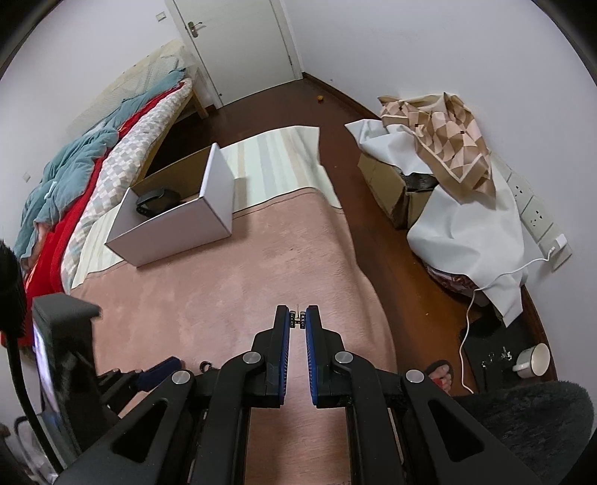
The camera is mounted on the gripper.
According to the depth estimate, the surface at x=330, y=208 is twenty-nine centimetres from the camera.
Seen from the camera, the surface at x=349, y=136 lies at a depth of one hundred eleven centimetres.
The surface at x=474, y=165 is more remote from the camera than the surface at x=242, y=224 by thirteen centimetres.
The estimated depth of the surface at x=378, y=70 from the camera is seventy-six centimetres.
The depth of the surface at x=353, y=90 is one hundred fourteen centimetres.
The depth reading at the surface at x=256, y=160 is thirty-six centimetres.
